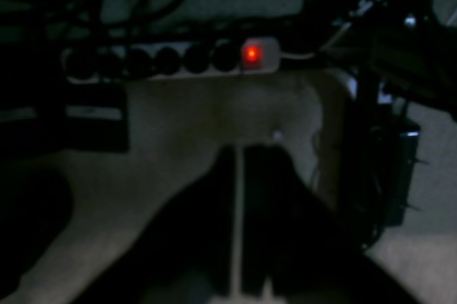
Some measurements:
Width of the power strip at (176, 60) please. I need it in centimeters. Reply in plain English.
The real-world width of the power strip at (176, 60) is close to 4.9 cm.
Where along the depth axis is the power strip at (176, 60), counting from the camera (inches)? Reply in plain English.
The distance from the camera to the power strip at (176, 60) is 19.9 in.
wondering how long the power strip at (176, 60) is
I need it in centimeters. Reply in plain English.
The maximum extent of the power strip at (176, 60) is roughly 30.2 cm.
